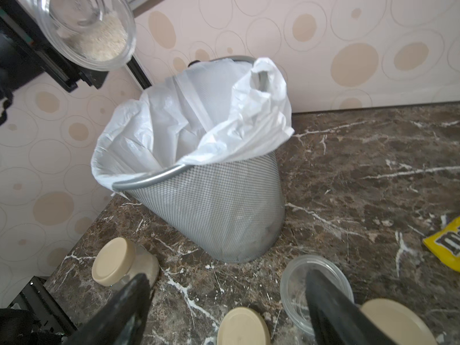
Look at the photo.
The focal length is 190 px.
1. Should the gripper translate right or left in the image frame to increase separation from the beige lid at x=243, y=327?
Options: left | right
left
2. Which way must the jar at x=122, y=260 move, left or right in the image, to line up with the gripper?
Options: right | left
right
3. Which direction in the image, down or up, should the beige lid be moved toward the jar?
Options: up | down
up
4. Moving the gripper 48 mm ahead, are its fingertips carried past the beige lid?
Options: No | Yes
No
